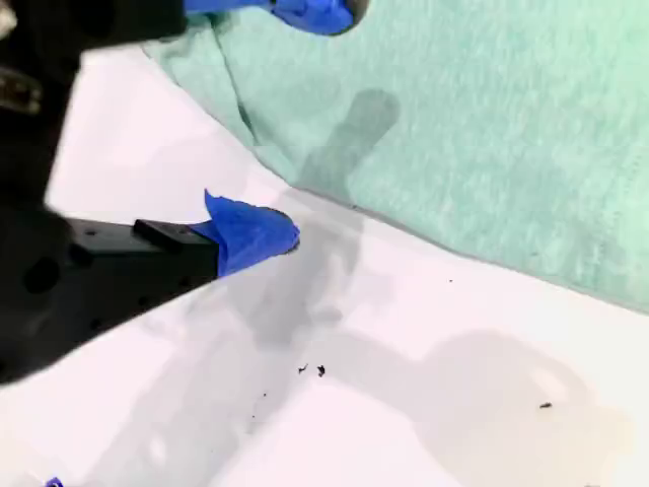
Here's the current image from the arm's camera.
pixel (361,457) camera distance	14.6 cm.
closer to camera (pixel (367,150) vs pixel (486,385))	Pixel (486,385).
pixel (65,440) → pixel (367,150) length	20.0 cm.
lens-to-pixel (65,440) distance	20.6 cm.
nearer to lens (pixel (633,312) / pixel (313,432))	Pixel (633,312).
